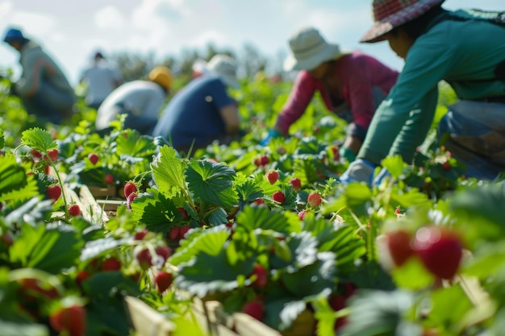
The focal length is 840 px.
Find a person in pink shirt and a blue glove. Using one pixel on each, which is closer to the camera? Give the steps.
Person in pink shirt: at (334, 85), depth ≈ 469.6 cm
Blue glove: at (359, 172), depth ≈ 336.0 cm
Comparison: 336.0 < 469.6
Closer to the camera: blue glove
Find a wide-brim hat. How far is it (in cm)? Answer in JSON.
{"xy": [310, 50], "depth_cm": 463.0}
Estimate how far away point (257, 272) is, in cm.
225.6
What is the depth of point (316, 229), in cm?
234.7
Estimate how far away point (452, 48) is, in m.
3.434
